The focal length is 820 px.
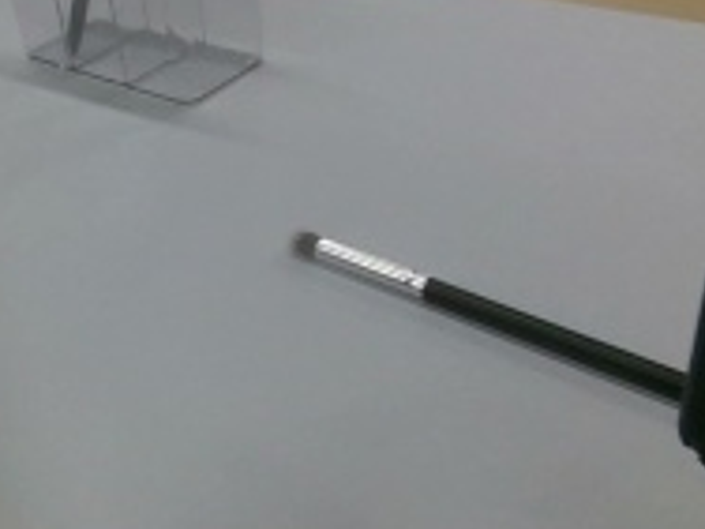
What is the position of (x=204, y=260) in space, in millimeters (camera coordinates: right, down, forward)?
(-52, -1, 280)

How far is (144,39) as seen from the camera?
35.6 cm

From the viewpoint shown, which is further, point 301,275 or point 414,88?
point 414,88

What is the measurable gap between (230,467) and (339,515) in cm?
3.1

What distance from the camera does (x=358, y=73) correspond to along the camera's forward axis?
389mm

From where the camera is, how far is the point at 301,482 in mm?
210

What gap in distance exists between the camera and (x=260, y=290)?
10.54 inches

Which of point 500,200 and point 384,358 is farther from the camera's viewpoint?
point 500,200

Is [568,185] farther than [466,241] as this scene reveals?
Yes

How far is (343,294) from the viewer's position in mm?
265

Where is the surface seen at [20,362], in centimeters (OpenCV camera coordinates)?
(-10.3, 3.1, 24.2)

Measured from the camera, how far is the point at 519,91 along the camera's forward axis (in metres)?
0.367

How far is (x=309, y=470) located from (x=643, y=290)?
120mm

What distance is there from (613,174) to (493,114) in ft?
0.196

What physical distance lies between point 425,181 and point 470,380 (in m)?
0.101

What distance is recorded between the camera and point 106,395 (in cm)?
23.2

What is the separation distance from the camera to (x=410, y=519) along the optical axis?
20.1 cm

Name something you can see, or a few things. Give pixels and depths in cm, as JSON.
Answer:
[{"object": "black pen", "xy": [489, 317], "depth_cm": 25.2}]
